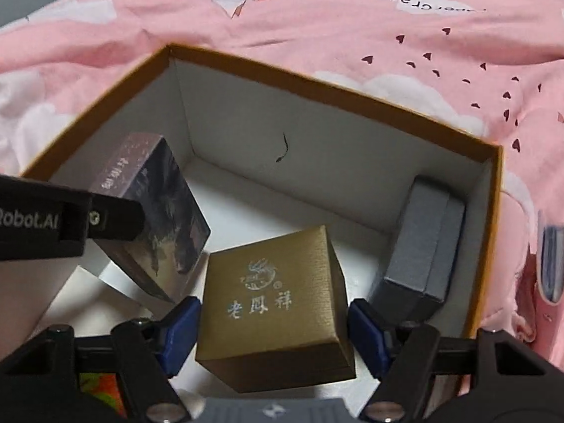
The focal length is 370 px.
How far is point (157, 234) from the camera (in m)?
0.191
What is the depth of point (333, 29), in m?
0.402
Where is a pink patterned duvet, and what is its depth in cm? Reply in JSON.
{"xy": [455, 40], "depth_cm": 38.6}
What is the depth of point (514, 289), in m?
0.160
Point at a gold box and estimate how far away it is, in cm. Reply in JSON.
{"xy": [273, 320], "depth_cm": 12.7}
